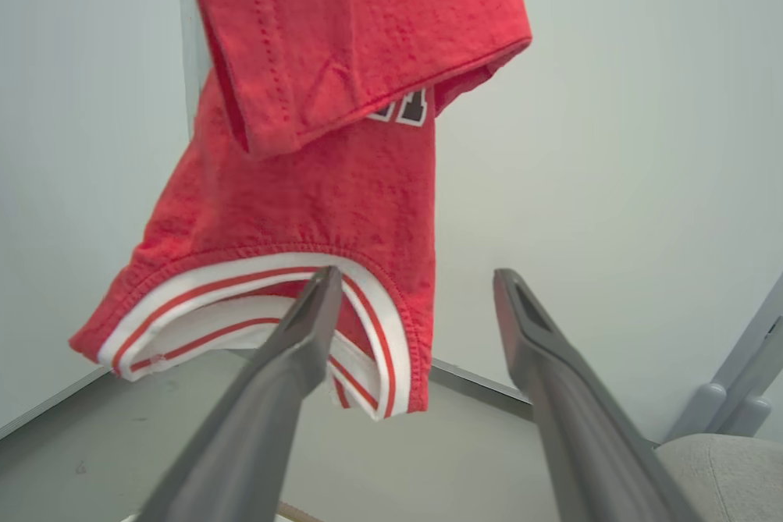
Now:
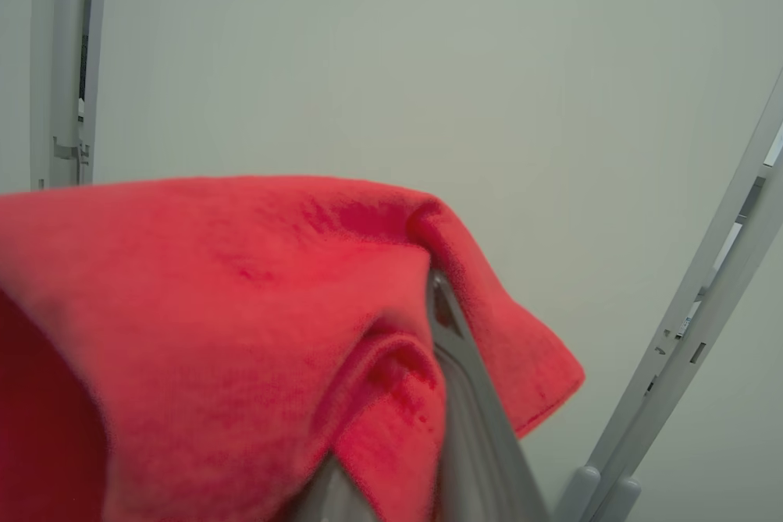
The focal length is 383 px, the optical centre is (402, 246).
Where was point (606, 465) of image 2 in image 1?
[732, 384]
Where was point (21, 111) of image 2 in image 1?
[171, 53]
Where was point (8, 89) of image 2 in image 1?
[160, 32]
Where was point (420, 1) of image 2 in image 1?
out of view
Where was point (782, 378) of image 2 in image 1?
out of view
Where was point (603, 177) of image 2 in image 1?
[749, 67]
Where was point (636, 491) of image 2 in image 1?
[767, 410]
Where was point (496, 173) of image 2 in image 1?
[624, 73]
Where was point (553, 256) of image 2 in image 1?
[687, 160]
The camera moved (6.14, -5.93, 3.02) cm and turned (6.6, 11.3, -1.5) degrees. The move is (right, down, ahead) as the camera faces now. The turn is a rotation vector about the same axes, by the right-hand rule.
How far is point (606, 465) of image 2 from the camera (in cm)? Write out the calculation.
In image 1: (732, 384)
Lens distortion: too large to triangulate
Depth: about 61.7 cm
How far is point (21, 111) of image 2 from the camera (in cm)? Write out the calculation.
In image 1: (171, 53)
Lens distortion: too large to triangulate
Depth: about 48.5 cm
